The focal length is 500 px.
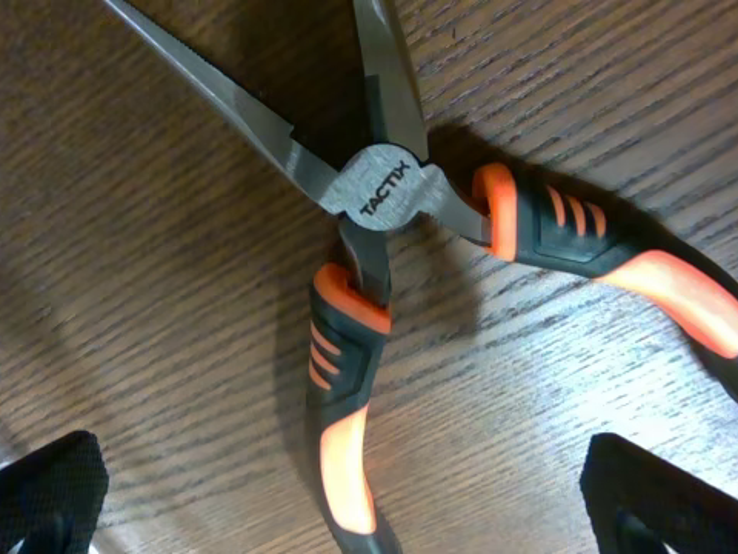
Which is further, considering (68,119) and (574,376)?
(574,376)

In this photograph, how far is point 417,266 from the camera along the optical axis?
11.3 centimetres

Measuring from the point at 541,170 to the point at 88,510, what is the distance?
0.111 m

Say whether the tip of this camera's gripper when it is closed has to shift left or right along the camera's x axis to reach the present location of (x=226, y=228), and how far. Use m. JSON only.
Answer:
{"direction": "left", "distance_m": 0.025}

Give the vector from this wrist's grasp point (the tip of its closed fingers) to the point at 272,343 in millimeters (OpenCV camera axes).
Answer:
(-17, -19, 23)

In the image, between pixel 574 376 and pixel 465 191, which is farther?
pixel 574 376

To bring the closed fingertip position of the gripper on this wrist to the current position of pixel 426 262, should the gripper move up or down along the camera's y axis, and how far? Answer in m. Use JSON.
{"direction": "up", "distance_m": 0.038}

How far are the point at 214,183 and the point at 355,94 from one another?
0.034 m

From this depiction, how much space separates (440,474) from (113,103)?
0.393 ft

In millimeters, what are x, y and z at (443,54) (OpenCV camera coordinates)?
(14, -43, 97)

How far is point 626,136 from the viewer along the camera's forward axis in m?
0.106

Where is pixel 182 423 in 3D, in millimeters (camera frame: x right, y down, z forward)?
(-48, 37, 124)

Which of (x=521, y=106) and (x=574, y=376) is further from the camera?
(x=574, y=376)

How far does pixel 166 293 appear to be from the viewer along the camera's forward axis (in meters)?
0.111

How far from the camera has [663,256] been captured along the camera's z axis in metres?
0.099

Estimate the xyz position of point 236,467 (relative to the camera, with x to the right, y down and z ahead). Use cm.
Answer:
(-3.5, 5.0, 13.1)

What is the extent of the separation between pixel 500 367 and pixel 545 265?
3.6 cm

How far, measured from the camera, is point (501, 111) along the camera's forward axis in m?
0.102

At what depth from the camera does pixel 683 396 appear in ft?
0.435

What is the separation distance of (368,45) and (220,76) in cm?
2.6

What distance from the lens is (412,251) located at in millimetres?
112

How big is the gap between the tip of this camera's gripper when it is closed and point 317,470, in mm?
23

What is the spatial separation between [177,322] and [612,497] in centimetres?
9.4

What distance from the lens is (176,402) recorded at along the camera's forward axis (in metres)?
0.122

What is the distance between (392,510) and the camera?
0.141m
